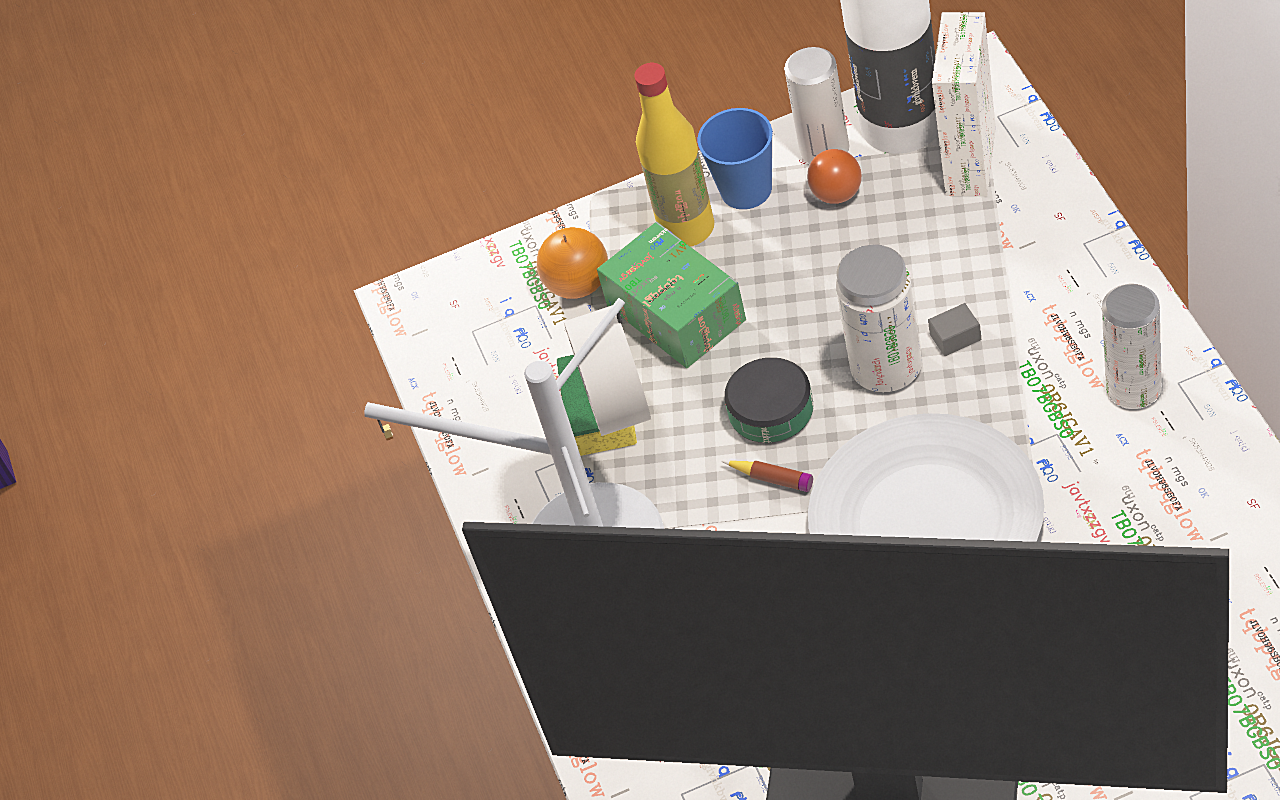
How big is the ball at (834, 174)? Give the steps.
Real size ≈ 5.5 cm
Endpoints: (834, 149), (834, 203)
Apparent size = 203 − 149 = 54 px
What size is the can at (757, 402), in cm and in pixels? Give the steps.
Real size ≈ 8.4 cm
Endpoints: (727, 410), (810, 390)
Apparent size = √((810 − 727)² + (410 − 390)²) = 85 px
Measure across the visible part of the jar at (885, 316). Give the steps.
Real size ≈ 6.9 cm
Endpoints: (842, 323), (914, 313)
Apparent size = √((914 − 842)² + (323 − 313)²) = 73 px
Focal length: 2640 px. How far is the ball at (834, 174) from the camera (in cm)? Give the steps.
Depth = focal length × real size / apparent size = 2640 × 5.5 / 54 = 268.9 cm
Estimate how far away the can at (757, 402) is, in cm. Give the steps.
Depth = focal length × real size / apparent size = 2640 × 8.4 / 85 = 260.9 cm
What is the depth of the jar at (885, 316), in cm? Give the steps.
Depth = focal length × real size / apparent size = 2640 × 6.9 / 73 = 249.5 cm
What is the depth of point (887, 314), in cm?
250.0
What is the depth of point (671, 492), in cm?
257.3
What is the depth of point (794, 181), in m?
2.787
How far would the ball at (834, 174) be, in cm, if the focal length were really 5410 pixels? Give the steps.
Depth = focal length × real size / apparent size = 5410 × 5.5 / 54 = 551.0 cm
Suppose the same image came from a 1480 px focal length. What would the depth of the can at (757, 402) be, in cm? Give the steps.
Depth = focal length × real size / apparent size = 1480 × 8.4 / 85 = 146.3 cm
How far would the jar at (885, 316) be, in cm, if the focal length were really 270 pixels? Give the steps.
Depth = focal length × real size / apparent size = 270 × 6.9 / 73 = 25.5 cm
